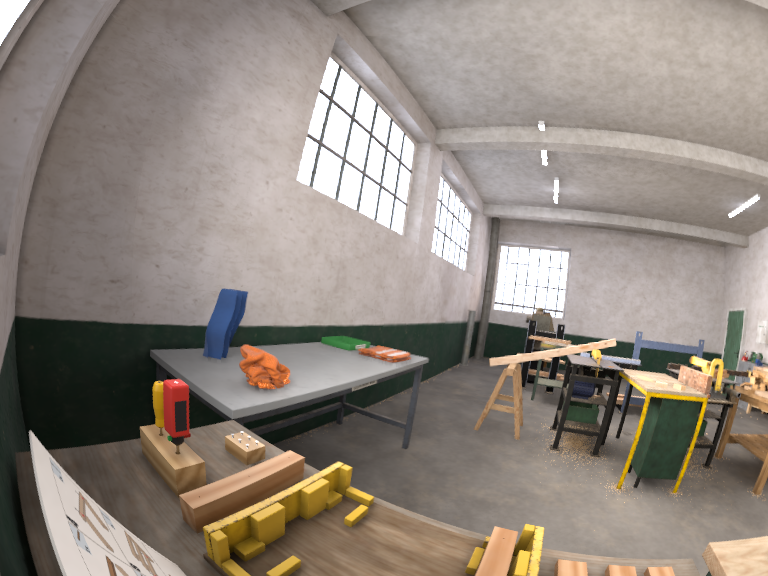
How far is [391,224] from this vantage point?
12.407ft

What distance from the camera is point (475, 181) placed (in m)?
5.883

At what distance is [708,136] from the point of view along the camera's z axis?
7.035 feet

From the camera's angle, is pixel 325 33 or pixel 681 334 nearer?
pixel 325 33

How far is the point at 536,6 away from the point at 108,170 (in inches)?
121.66

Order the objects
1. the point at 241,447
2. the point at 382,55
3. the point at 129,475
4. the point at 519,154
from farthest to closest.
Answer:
the point at 519,154 → the point at 382,55 → the point at 241,447 → the point at 129,475

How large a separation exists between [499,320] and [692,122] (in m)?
6.503

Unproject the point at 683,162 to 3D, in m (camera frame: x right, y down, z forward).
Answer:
(3.843, -1.610, 2.606)

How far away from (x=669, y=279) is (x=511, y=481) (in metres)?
7.518

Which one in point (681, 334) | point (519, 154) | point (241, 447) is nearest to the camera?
point (241, 447)

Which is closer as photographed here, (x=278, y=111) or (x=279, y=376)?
(x=279, y=376)

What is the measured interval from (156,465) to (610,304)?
8643 millimetres

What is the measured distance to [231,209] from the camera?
5.492 feet

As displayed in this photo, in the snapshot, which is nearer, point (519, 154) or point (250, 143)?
point (250, 143)

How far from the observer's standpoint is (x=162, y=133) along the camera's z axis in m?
1.200

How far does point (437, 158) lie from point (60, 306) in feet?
14.768

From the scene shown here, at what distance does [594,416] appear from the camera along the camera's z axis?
2557mm

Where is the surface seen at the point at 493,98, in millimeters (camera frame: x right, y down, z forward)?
(1284, -2223, 3162)

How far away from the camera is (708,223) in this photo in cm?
423.3

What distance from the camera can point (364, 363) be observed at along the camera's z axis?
6.521 feet

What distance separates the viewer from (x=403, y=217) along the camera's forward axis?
4.091m

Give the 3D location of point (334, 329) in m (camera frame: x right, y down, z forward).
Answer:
(-0.422, 0.354, 2.697)

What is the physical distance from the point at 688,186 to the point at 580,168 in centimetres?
205.9
